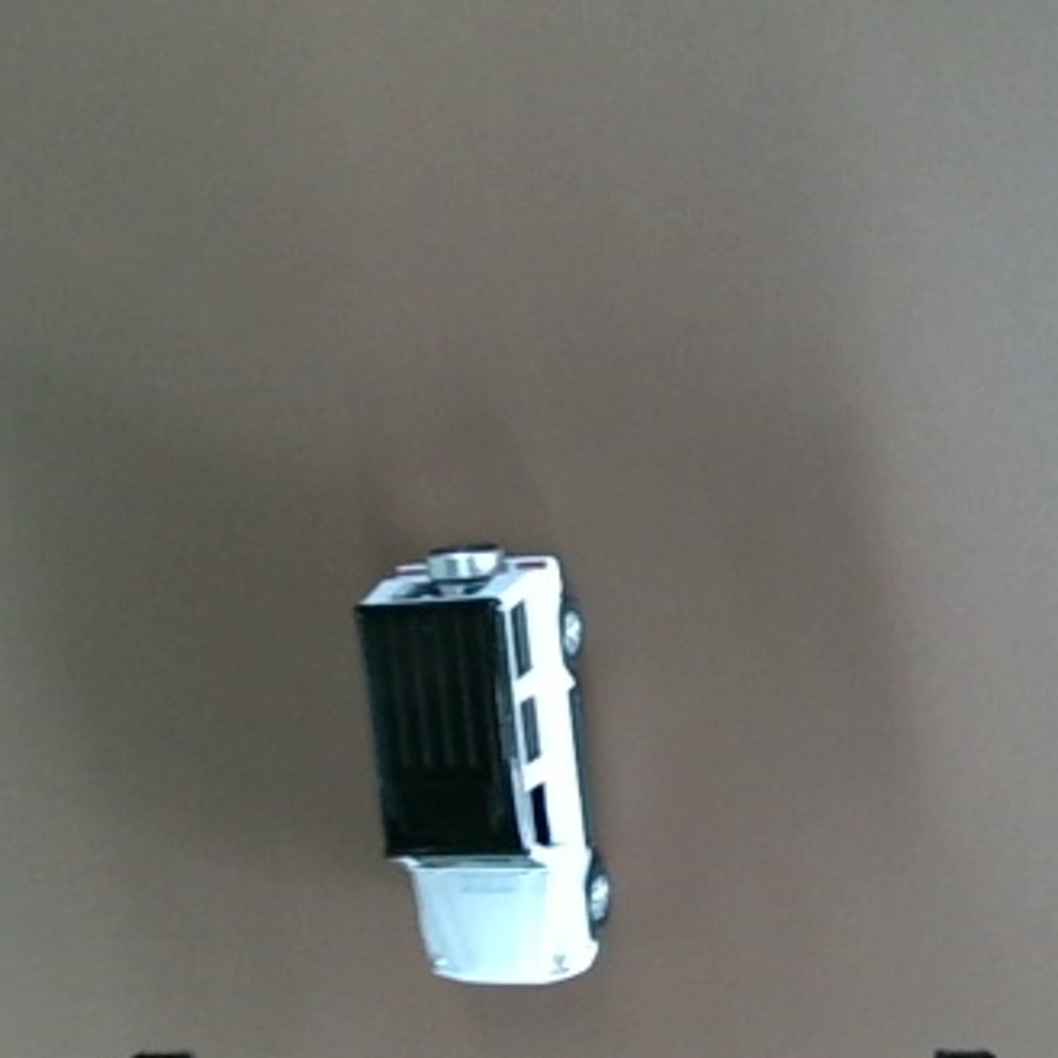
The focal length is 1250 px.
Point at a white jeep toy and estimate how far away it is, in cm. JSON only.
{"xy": [477, 631], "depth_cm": 32.3}
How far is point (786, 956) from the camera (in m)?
0.372
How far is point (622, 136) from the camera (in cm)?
34.1
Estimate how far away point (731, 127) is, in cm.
33.4
